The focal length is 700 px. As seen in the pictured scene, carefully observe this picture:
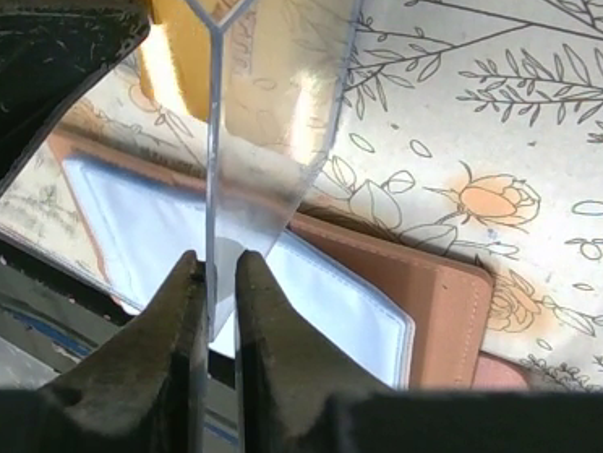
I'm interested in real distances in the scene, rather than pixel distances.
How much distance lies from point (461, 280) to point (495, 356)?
4.0cm

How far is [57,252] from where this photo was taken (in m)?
0.329

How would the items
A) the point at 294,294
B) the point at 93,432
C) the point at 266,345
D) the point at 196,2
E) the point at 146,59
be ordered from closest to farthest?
the point at 93,432, the point at 266,345, the point at 196,2, the point at 146,59, the point at 294,294

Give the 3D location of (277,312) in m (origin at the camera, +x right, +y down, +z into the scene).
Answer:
(-0.004, 0.013, 0.106)

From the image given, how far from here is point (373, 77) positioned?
6.40 inches

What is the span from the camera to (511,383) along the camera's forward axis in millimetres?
225

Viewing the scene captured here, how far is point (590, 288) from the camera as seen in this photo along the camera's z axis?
0.181 metres

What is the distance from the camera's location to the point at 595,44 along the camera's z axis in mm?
133

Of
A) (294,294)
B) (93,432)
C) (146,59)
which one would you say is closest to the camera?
(93,432)

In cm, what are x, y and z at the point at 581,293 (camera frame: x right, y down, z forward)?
(6.9, 1.6, 18.4)

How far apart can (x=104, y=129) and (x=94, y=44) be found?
82 mm

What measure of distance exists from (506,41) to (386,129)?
40 mm

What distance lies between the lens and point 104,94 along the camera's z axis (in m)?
0.217

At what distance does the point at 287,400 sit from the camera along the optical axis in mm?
73

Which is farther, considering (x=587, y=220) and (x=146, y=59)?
(x=146, y=59)

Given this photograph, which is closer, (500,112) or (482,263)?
(500,112)

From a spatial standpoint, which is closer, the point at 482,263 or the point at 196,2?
the point at 196,2

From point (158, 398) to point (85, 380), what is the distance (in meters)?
0.012

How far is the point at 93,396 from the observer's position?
0.072 metres

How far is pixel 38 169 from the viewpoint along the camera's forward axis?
0.905ft

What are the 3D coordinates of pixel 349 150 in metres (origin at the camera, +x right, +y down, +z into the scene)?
(0.012, -0.020, 0.184)

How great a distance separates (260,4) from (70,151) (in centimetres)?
12.4

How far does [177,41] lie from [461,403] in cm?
15.9
